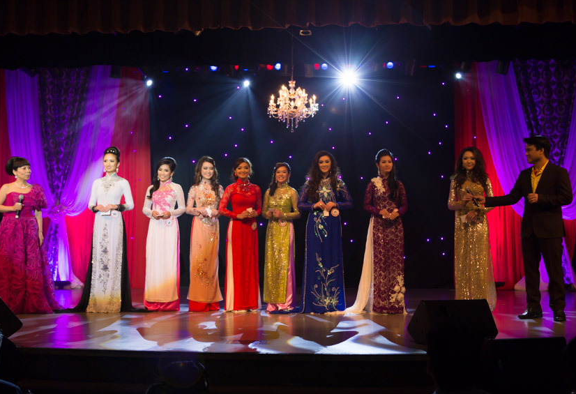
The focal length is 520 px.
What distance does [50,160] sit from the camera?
309 inches

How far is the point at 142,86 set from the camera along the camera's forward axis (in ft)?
26.7

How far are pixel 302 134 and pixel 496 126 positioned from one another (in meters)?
2.85

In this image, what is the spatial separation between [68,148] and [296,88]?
11.7ft

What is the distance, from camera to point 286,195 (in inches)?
222

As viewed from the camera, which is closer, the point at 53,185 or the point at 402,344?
the point at 402,344

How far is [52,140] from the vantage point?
25.8 ft

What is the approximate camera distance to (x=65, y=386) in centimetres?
338

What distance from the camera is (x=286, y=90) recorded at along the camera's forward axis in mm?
7066

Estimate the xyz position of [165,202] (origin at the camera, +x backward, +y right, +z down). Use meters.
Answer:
(-5.73, -1.34, 0.06)

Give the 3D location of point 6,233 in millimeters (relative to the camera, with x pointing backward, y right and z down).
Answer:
(-5385, -2912, 382)

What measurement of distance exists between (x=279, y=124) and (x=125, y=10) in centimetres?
395

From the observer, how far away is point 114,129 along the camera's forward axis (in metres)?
8.00

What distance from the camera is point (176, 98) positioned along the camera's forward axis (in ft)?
27.3

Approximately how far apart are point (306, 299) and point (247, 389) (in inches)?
89.2

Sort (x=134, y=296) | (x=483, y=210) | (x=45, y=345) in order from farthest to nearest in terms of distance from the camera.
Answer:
(x=134, y=296), (x=483, y=210), (x=45, y=345)

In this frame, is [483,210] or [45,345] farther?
[483,210]

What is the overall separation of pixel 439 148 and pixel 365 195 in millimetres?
2851

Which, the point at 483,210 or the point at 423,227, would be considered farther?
the point at 423,227

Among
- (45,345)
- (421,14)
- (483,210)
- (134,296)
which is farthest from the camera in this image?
(134,296)

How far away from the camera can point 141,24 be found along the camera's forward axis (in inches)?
175

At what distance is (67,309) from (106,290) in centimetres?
48

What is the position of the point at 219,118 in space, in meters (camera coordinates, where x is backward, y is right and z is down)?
(-8.24, -1.08, -1.23)
